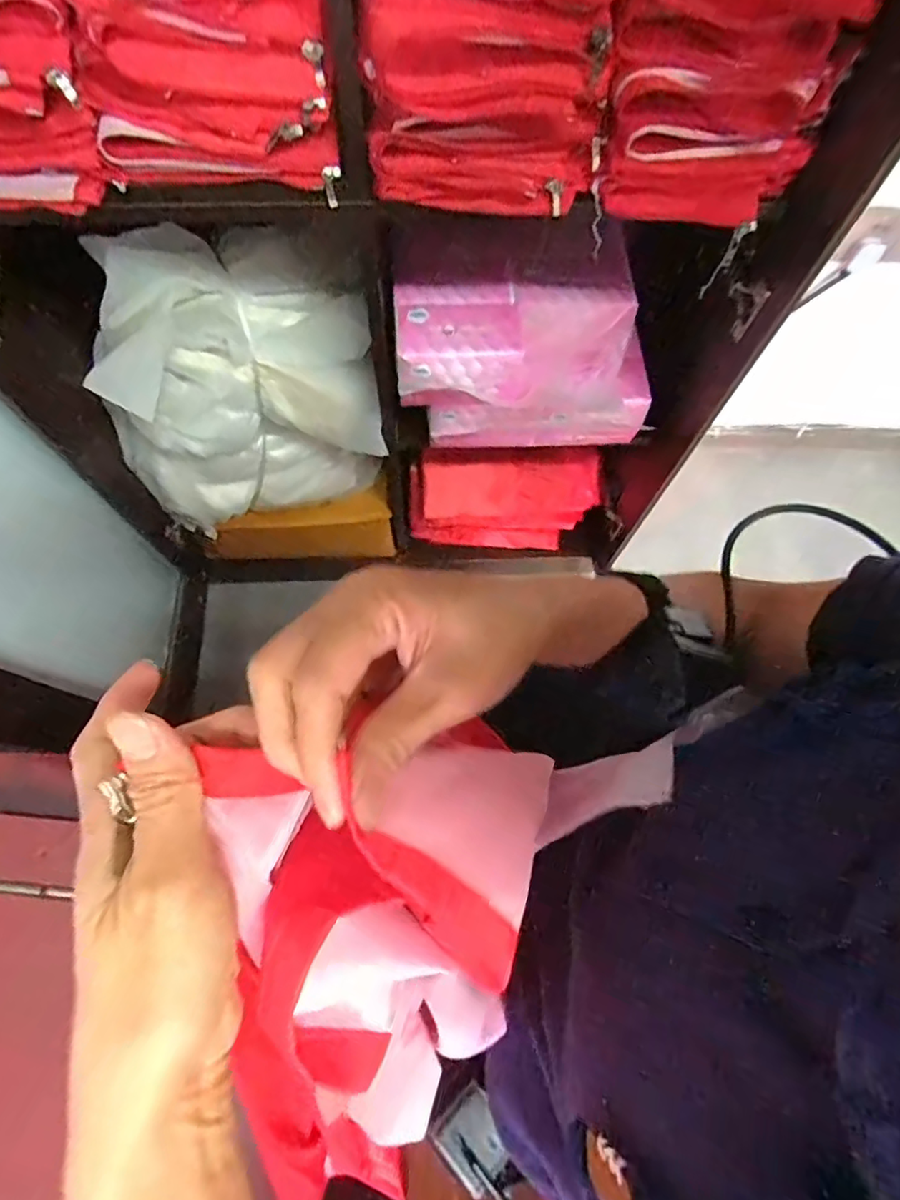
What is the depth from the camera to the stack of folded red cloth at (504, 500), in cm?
108.6
